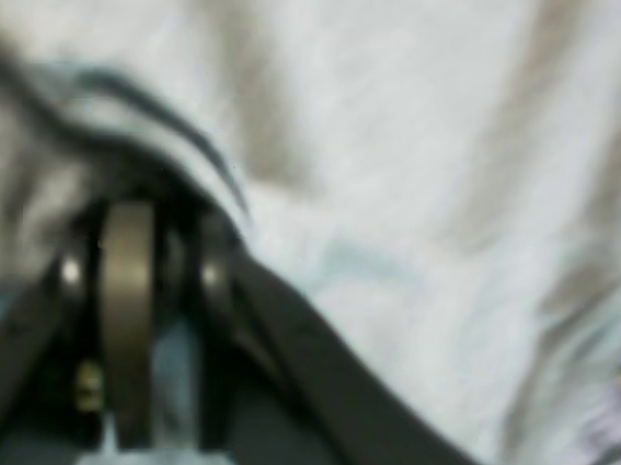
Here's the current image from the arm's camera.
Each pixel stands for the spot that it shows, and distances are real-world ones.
- d(the point at (261,421), the point at (483,410)): 0.140 m
- farther-by the point at (411,302) vs the point at (261,421): 0.111 m
- far object the point at (406,173) vs the point at (305,356): the point at (406,173)
- the point at (357,388) depth value: 0.073 m
- sensor-to-point at (483,410) distance: 0.205 m
- estimated depth of the point at (338,260): 0.182 m
